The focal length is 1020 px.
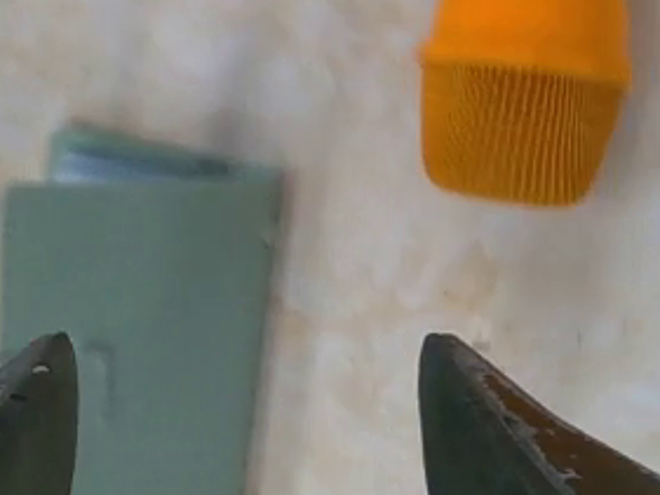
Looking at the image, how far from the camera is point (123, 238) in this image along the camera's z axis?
0.26m

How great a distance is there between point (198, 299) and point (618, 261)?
11.0cm

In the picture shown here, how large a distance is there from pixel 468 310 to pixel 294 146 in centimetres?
6.7

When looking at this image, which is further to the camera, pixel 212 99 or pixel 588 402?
pixel 212 99

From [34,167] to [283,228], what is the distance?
0.291 feet

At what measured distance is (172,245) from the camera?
26.9 centimetres

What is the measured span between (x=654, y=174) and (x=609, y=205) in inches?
0.51

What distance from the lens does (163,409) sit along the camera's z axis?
0.907ft

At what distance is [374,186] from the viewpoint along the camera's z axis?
28.1 cm

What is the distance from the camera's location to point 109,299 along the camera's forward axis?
0.26m

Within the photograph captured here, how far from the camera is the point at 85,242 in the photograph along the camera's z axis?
252 mm

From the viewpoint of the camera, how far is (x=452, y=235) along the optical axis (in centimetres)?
27.5

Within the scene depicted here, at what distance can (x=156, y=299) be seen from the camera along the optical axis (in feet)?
0.88

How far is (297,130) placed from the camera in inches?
11.32

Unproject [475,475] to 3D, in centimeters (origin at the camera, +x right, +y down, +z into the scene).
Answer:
(1.5, 2.4, 11.1)

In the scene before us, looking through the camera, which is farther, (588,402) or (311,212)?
(311,212)

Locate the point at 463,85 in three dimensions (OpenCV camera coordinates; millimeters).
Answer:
(29, -36, 226)

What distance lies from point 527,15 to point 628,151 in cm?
5.6

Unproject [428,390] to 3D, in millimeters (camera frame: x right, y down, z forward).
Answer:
(13, 19, 141)

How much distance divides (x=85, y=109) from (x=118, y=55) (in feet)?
0.07
